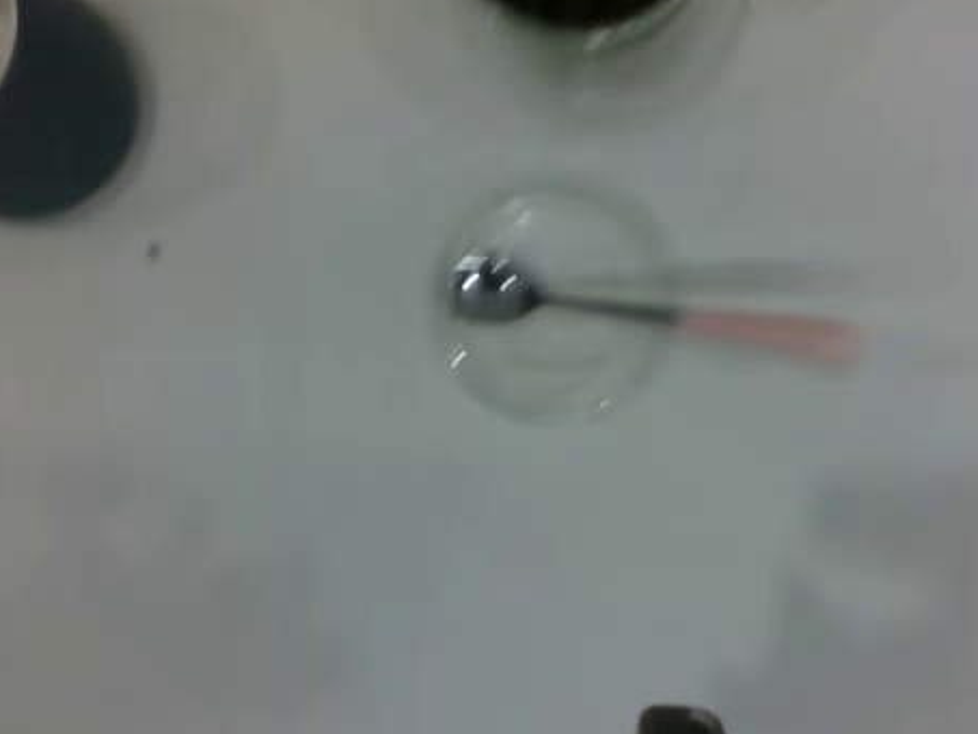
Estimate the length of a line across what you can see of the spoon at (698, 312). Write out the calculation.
True size ≈ 14.7 cm
Edge pixels: (452, 282), (857, 332)
Size in the image = √((857 - 452)² + (332 - 282)²) = 408 px
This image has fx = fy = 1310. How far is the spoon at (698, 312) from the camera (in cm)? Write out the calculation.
Depth = focal length × true size / size in the image = 1310 × 14.7 / 408 = 47.2 cm
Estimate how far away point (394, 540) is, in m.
0.483
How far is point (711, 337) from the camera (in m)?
0.471
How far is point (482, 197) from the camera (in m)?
0.490
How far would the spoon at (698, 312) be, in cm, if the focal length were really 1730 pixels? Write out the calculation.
Depth = focal length × true size / size in the image = 1730 × 14.7 / 408 = 62.3 cm
